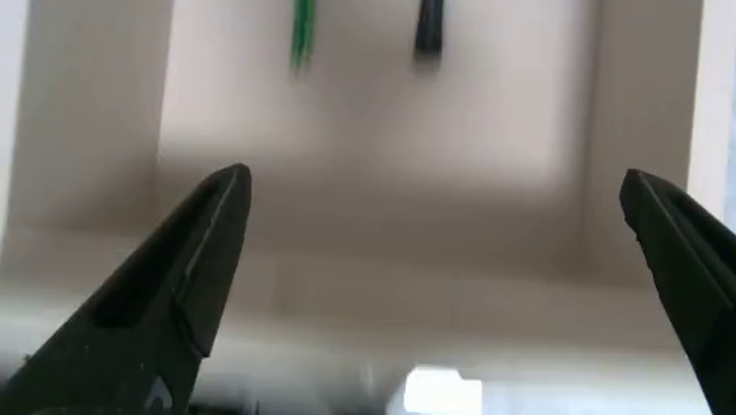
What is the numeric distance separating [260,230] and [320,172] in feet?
0.215

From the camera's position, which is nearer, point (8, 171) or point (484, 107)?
point (8, 171)

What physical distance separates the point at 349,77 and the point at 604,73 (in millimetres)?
192

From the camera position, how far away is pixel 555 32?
0.373 m

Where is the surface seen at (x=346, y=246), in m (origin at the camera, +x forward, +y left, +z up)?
(0.393, 0.016, -0.031)

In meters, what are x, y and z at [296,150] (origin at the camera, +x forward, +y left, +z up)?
(0.389, 0.055, 0.045)

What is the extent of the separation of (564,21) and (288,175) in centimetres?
24.9

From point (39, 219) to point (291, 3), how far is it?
22.8cm

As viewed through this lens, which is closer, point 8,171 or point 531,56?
point 8,171

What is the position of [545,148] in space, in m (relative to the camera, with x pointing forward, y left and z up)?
(0.379, -0.141, 0.046)

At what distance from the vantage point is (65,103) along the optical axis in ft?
0.926

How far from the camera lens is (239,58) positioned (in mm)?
386

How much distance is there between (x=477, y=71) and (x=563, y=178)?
10.9 cm

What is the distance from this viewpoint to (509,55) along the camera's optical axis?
0.377 m

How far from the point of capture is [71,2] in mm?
276

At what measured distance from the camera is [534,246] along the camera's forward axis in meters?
0.387

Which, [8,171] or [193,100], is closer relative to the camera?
[8,171]

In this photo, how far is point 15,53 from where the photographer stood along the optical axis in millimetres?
246

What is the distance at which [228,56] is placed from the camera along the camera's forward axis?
0.385 metres

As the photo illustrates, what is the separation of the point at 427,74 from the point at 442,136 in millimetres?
50

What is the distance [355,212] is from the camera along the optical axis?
390 millimetres
